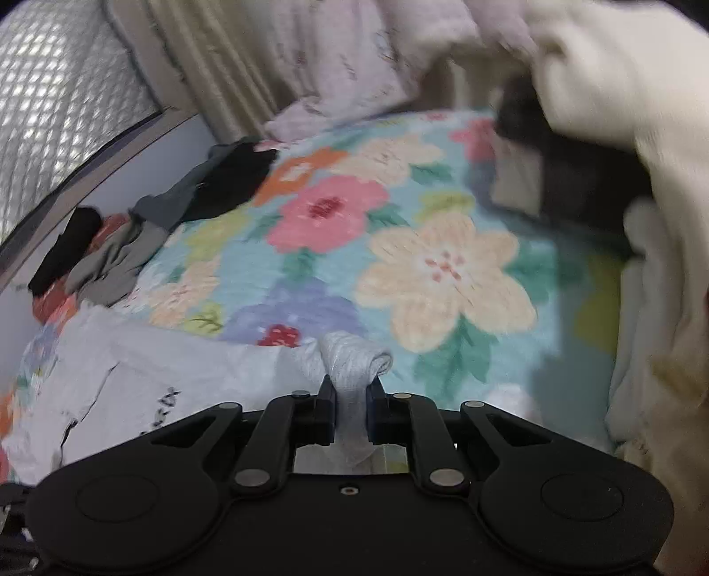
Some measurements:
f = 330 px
Question: quick check: point <629, 342> or point <511, 504> closer to cam? Answer in a sentence.
Answer: Point <511, 504> is nearer.

Question: In three-dimensional space, how far apart are point <188, 215> and point <207, 550>? Report lengths in m. Tell me briefly.
Answer: 0.661m

Question: Distance to point <188, 215> exceeds distance to point <311, 300> by how much? Report lengths in m. Tell me briefly.
Answer: 0.280m farther.

Question: Distance of point <629, 342> relative to point <511, 504>? Report lengths in m. Tell me briefly.
Answer: Roughly 0.198m in a straight line.

Question: how about point <295, 335>, is it farther than 0.2m from the camera
Answer: Yep.

Question: What's the z-distance of point <507, 220> from the camera? Report lengths in m. Tell me briefly.
Answer: Maybe 0.289m.

Question: Find the depth of point <207, 550>. Report lengths in m. Tell me briefly.
Answer: Roughly 0.037m from the viewpoint.

